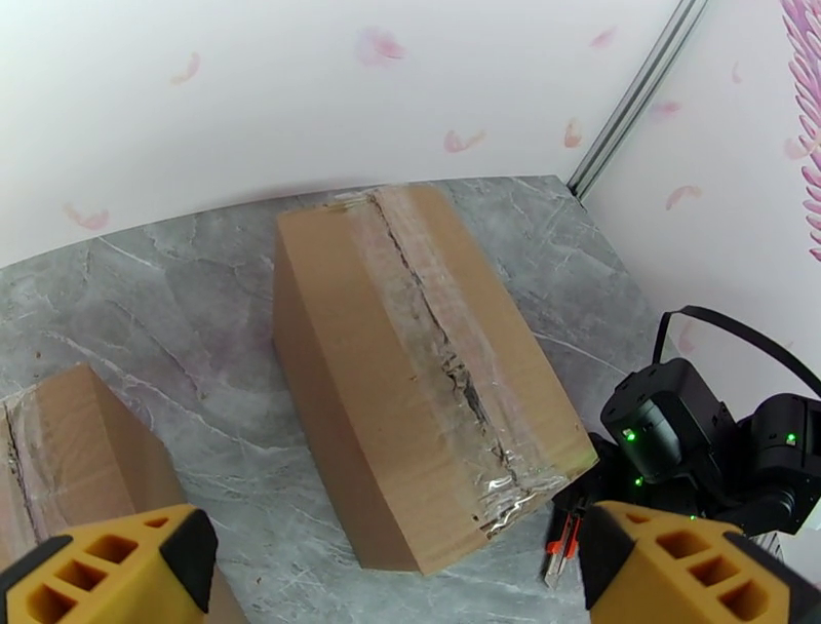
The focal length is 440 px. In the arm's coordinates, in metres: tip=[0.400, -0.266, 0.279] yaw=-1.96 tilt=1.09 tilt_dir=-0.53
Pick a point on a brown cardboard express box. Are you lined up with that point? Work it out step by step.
Brown cardboard express box: pixel (412, 389)
Going straight down, the gripper lands at: (313, 559)
Gap right in the image ≈ 0.032 m
Gap up in the image ≈ 0.087 m
Image right, in the arm's axes = (cos(yaw), sin(yaw)) = (cos(-1.96), sin(-1.96)) = (-0.379, -0.925)
Image up, in the arm's axes = (-sin(yaw), cos(yaw)) = (0.925, -0.379)
Move = gap right × image right + gap up × image up = 0.032 × (-0.379, -0.925) + 0.087 × (0.925, -0.379) = (0.068, -0.063) m
Target = tip + move = (0.400, -0.266) + (0.068, -0.063) = (0.468, -0.329) m
Distance to move = √(0.068² + (-0.063)²) = 0.093 m
Lined up (within 0.02 m)? 0.093 ≥ 0.02, so no
